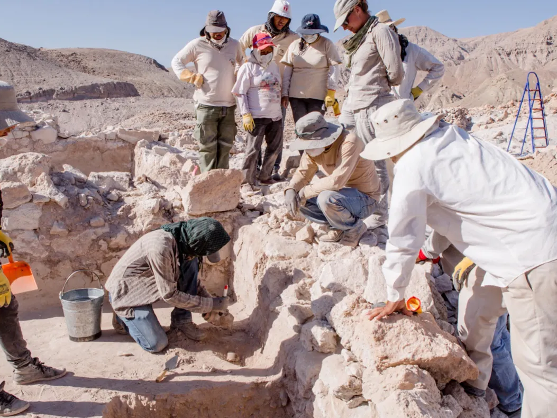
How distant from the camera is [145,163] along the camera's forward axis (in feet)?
20.4

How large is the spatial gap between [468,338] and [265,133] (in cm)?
340

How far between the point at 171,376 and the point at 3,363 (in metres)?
1.29

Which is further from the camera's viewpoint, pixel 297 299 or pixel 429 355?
pixel 297 299

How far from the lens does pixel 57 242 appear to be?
490cm

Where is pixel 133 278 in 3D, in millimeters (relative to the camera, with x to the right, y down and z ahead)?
(-1179, 561, 3805)

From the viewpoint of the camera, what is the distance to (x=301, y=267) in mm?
4185

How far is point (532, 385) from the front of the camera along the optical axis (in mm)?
2404

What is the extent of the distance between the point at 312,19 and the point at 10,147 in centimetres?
422

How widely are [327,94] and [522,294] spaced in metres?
3.56

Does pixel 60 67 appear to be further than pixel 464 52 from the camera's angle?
No

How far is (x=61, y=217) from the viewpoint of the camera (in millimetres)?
4949

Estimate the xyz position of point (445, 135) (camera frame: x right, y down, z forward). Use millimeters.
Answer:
(803, -355, 2319)

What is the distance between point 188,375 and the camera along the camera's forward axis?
351cm

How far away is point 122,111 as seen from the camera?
53.9 ft

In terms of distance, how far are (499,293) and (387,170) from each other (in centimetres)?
221

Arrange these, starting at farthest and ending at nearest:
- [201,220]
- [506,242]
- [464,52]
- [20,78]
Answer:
1. [464,52]
2. [20,78]
3. [201,220]
4. [506,242]

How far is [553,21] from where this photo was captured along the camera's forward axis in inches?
1469

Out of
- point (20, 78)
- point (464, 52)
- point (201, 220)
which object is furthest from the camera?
point (464, 52)

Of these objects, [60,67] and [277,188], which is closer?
[277,188]

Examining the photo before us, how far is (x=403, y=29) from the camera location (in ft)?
182

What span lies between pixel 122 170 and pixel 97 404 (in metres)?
4.42

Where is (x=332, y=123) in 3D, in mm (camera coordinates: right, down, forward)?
(468, -743, 4119)
